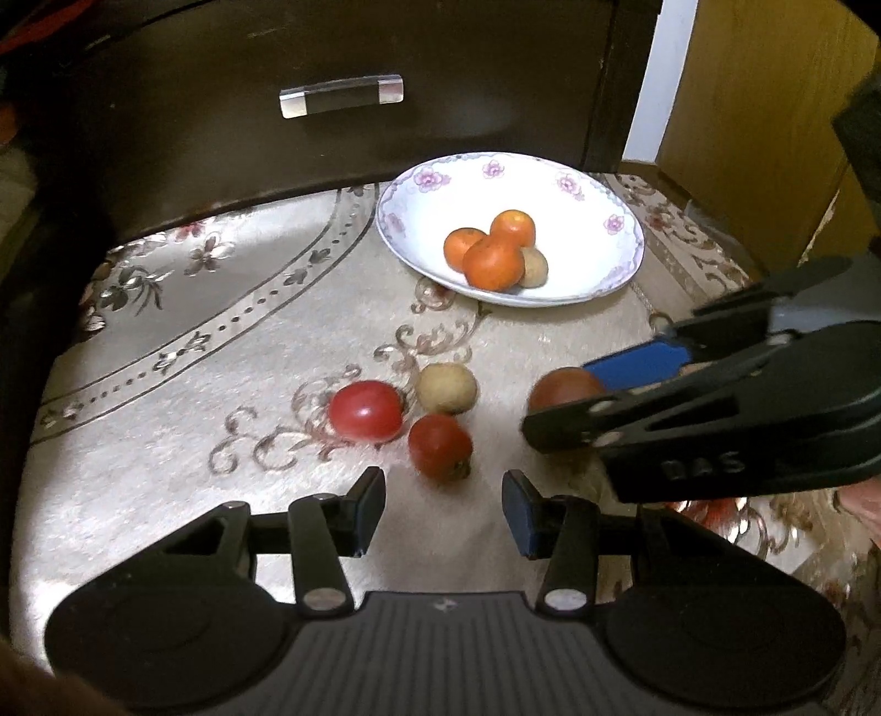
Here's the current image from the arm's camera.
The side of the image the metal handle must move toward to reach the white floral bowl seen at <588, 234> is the right.
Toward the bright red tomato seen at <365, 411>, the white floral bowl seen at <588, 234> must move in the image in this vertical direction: down.
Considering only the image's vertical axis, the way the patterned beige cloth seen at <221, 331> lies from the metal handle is down.
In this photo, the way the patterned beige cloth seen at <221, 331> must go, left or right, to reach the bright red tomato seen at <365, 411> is right.
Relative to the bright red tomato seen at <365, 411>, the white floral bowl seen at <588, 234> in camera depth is farther.
